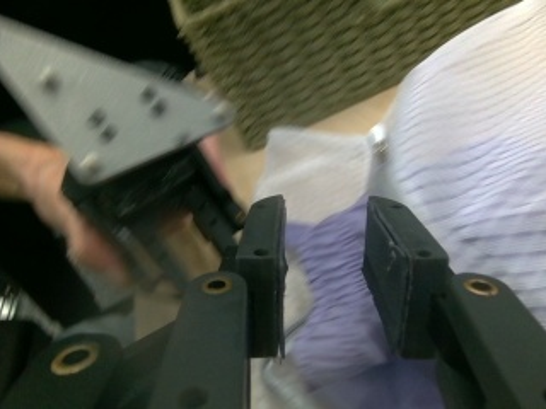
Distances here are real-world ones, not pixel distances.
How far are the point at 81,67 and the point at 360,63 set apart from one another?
247mm

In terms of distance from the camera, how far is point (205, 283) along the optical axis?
0.234ft

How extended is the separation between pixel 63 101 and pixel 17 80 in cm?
1.6

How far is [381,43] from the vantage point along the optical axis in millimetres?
317

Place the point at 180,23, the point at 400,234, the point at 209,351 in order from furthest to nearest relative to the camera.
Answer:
the point at 180,23, the point at 400,234, the point at 209,351

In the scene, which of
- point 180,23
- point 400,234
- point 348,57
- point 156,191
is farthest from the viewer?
point 348,57

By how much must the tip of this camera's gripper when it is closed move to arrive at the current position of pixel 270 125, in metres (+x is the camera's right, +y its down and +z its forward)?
(-0.017, -0.078, 0.222)

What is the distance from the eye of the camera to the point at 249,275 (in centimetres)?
7.6

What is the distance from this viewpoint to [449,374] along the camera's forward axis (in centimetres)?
6.3

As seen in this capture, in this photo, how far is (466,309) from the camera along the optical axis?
0.06 meters

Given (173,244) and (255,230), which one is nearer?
(255,230)

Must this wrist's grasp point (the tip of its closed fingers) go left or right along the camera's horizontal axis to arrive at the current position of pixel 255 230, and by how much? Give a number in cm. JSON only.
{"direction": "left", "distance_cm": 1.9}

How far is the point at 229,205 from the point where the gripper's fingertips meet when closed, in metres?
0.10

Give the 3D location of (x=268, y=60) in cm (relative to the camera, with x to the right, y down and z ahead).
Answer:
(-0.3, -11.8, 30.3)

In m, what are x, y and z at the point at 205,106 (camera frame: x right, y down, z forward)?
(-0.026, -0.039, 0.149)

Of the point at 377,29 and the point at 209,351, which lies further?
the point at 377,29

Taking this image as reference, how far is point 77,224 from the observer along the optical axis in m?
0.20

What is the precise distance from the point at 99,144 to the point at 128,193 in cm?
4.9

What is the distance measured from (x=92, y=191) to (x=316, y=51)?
21.6 cm

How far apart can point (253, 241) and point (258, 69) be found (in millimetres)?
252

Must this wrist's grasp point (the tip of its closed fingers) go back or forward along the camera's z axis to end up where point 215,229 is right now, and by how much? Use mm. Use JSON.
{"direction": "forward", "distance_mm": 84}

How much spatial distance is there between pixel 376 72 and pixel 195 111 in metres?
0.24

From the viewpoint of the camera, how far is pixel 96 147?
5.27 inches

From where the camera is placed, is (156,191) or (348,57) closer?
(156,191)

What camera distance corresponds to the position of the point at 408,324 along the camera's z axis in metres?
0.08

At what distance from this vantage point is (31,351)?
0.976ft

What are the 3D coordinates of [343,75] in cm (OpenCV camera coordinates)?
(6.3, -11.4, 32.5)
